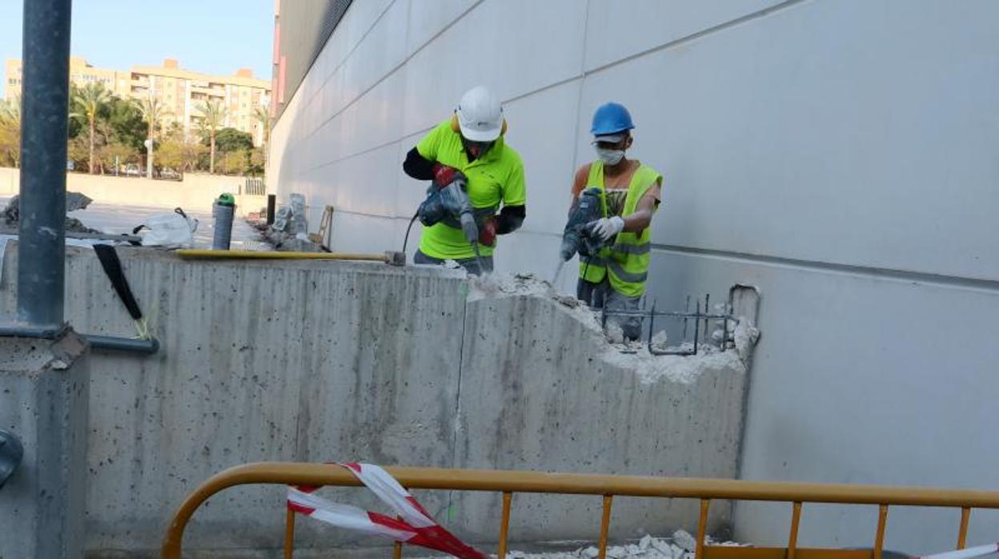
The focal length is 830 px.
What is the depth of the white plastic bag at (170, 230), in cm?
372.3
